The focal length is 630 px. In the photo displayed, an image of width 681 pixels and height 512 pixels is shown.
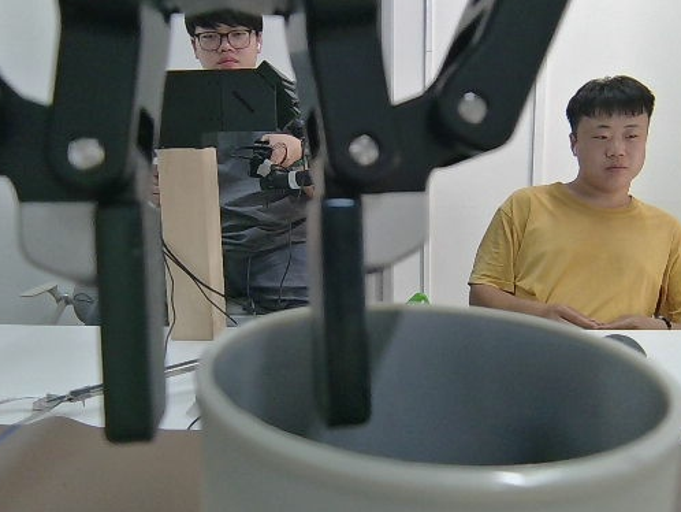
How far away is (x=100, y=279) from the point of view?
11.1 centimetres

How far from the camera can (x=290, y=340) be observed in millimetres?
143

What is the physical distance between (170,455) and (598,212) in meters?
1.281

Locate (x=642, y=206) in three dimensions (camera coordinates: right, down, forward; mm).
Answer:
(772, -128, 1604)

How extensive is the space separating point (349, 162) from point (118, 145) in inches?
1.57

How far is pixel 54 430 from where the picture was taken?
0.705 meters

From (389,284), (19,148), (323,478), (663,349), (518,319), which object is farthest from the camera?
(663,349)

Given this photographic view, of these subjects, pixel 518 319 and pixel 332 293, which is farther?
pixel 518 319

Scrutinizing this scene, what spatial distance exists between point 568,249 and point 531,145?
1020mm

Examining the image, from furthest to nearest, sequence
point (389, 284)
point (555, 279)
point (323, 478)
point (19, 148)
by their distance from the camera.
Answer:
1. point (555, 279)
2. point (389, 284)
3. point (19, 148)
4. point (323, 478)

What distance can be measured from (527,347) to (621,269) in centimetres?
150.6

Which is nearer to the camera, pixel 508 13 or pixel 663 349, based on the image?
pixel 508 13

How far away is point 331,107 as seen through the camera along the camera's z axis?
0.367 ft

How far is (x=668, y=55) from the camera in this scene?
7.747 ft

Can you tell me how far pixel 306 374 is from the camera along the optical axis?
0.148 metres

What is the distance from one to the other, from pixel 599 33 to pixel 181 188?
183.8cm

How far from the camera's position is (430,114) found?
0.116 metres

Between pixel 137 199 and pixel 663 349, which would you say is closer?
pixel 137 199

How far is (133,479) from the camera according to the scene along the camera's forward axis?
0.604m

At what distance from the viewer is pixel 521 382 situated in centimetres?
14.5

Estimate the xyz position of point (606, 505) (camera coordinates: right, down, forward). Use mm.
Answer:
(36, 34, 85)

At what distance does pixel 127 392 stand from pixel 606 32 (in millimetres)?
2627

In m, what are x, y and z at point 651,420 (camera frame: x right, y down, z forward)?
(0.058, 0.031, 0.118)
